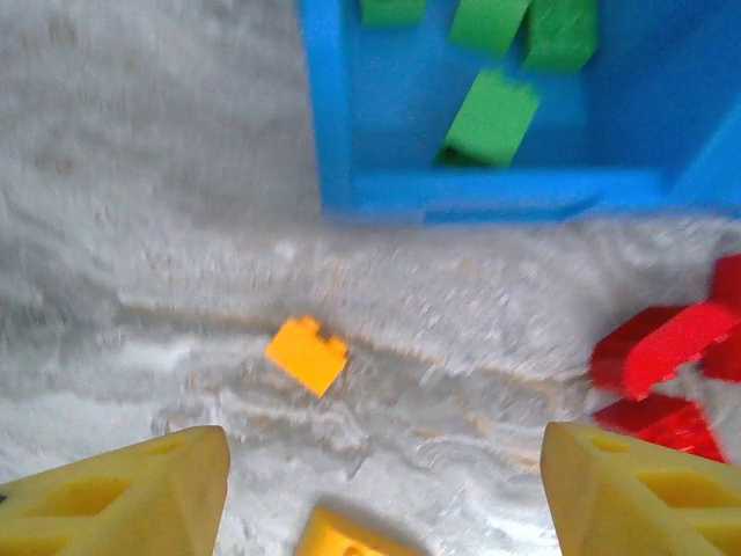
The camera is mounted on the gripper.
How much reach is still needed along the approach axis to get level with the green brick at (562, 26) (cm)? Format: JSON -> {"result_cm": 18.9}
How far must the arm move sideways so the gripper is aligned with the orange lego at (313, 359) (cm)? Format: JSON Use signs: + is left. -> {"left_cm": 2.9}
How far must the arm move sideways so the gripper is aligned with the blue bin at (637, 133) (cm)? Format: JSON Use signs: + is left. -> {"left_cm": -11.3}
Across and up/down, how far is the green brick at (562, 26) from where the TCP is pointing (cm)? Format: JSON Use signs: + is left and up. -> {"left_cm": -8.9, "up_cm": 8.9}
